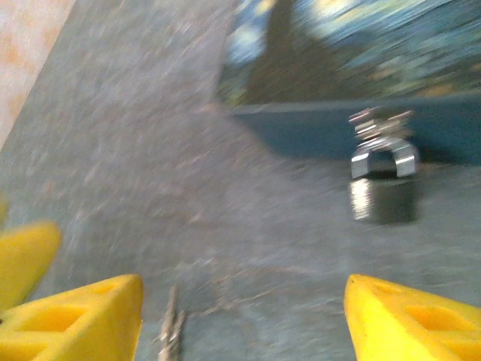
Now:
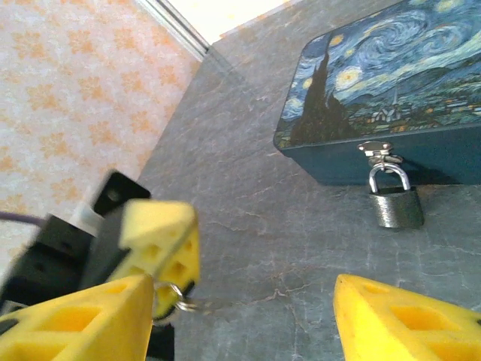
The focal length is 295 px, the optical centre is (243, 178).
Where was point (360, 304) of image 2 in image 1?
on the gripper
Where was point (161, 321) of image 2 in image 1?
moved
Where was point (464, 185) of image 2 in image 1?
[464, 166]
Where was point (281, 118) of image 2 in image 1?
[225, 60]
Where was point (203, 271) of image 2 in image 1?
[115, 270]
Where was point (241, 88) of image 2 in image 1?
[152, 11]
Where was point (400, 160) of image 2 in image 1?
[408, 137]
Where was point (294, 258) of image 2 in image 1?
[241, 256]
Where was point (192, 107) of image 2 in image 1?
[83, 35]
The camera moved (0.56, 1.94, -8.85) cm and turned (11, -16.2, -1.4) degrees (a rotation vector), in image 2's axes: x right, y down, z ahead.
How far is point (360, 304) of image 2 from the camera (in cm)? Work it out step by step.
Match in image 1: it moves with the camera, so can't triangulate
Depth by eye ≈ 7.4 cm
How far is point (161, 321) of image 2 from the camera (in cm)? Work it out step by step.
Match in image 1: it moved, so can't triangulate
Depth by eye ≈ 16.4 cm
